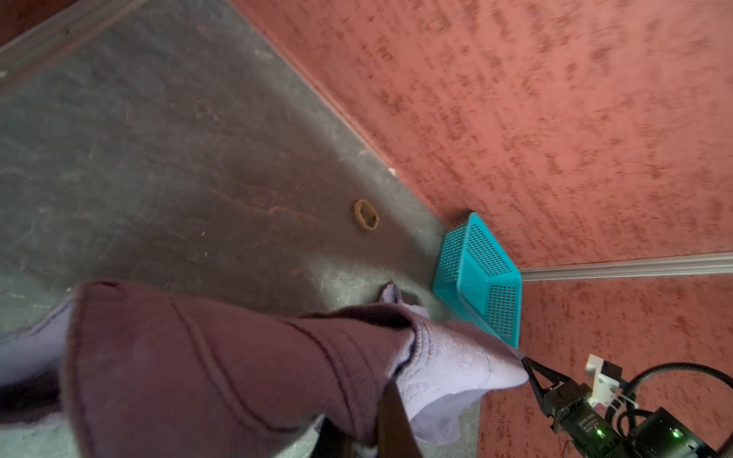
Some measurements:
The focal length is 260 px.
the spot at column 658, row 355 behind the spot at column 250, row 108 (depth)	15.9 centimeters
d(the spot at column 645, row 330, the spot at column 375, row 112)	86.1 centimeters
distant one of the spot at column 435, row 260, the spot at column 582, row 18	the spot at column 435, row 260
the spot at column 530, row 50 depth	40.8 centimeters
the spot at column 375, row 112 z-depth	59.5 centimeters
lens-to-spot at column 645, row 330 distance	66.2 centimeters
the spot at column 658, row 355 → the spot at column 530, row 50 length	74.7 centimeters
